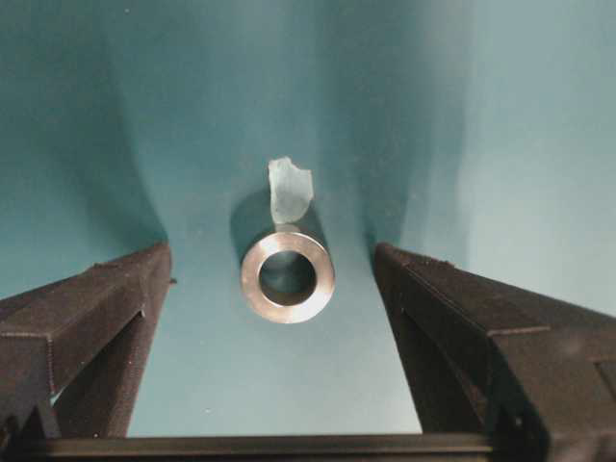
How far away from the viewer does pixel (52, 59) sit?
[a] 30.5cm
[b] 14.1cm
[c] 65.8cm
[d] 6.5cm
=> [b] 14.1cm
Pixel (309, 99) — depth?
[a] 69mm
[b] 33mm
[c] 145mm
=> [c] 145mm
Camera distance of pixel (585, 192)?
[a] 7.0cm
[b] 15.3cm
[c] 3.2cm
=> [b] 15.3cm
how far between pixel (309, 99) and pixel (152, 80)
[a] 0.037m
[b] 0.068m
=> [a] 0.037m
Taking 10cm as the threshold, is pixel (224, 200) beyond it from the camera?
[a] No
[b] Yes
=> [b] Yes
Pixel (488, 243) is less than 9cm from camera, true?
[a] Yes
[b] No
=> [b] No
